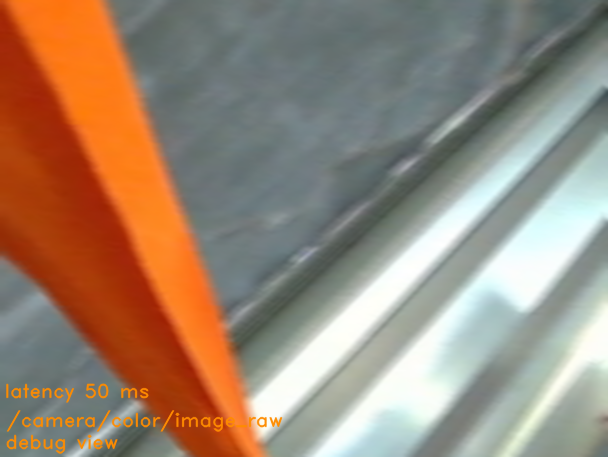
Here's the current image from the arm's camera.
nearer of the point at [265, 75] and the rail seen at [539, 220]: The point at [265, 75]
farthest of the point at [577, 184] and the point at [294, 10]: The point at [577, 184]
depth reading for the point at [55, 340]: 0.136 m
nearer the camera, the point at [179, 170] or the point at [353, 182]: The point at [179, 170]
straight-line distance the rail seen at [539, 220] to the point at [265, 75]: 0.094 m
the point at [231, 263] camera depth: 0.159 m
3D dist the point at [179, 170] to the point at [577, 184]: 0.127 m
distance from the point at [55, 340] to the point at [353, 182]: 0.070 m
